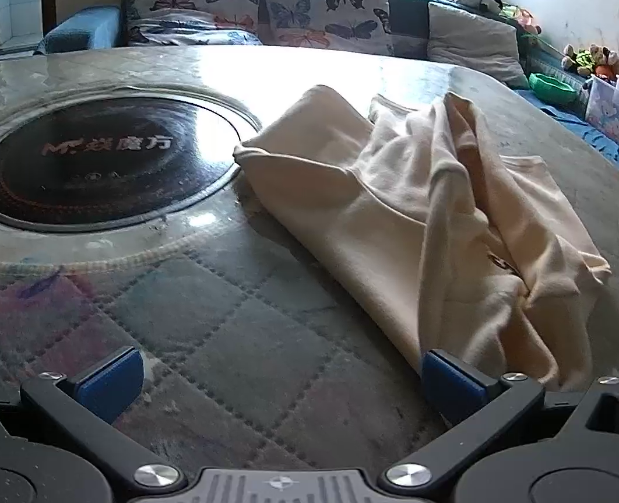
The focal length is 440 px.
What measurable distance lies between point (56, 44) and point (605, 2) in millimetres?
2614

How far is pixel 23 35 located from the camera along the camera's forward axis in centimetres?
311.5

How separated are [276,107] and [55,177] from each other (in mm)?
218

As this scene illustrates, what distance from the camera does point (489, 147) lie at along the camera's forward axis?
25.6 centimetres

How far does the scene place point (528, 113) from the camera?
0.548m

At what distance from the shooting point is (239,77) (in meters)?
0.470

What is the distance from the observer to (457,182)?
19.4 centimetres

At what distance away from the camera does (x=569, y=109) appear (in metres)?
1.861

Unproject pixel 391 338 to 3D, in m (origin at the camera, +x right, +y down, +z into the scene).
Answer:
(0.038, 0.040, 0.197)

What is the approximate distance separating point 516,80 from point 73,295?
2.337 metres

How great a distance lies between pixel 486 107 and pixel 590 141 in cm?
142.0

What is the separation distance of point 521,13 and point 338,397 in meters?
2.864

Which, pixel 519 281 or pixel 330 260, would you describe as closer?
pixel 519 281

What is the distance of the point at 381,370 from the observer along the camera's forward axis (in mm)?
188

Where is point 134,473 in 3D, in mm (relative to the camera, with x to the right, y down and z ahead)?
(-27, 35, 58)

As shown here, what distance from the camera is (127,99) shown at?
39.2 cm

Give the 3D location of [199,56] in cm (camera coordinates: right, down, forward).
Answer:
(-14.7, -26.4, 53.3)

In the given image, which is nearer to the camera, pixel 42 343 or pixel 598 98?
pixel 42 343

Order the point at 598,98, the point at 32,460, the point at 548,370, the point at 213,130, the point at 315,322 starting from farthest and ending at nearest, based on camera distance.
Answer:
the point at 598,98 > the point at 213,130 > the point at 315,322 > the point at 548,370 > the point at 32,460

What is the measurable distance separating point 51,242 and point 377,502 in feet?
0.761

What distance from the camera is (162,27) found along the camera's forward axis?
1540 mm

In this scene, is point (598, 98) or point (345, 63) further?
point (598, 98)

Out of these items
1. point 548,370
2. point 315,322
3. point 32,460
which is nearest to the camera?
point 32,460
